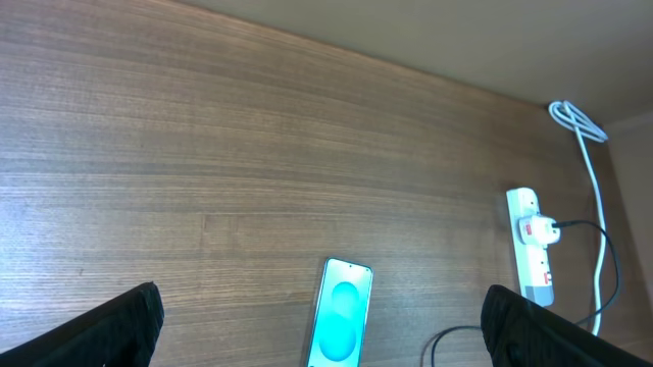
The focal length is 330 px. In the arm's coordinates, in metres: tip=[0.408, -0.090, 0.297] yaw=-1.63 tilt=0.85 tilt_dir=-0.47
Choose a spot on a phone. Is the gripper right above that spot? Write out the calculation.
Phone: at (345, 289)
Where the gripper would land: (210, 290)
Offset right in the picture ≈ 0.164 m
Offset up in the picture ≈ 0.004 m
Picture right, in the arm's axes = (cos(yaw), sin(yaw)) = (cos(-1.63), sin(-1.63)) = (-0.059, -0.998)
Picture up, in the arm's axes = (-sin(yaw), cos(yaw)) = (0.998, -0.059)
Move = offset right · picture right + offset up · picture up = 0.164 · (-0.059, -0.998) + 0.004 · (0.998, -0.059) = (-0.006, -0.164) m
Goal = tip + move = (0.408, -0.090) + (-0.006, -0.164) = (0.402, -0.254) m
Length of the move = √((-0.006)² + (-0.164)²) = 0.164 m
Lined up (within 0.02 m)? 0.164 ≥ 0.02, so no
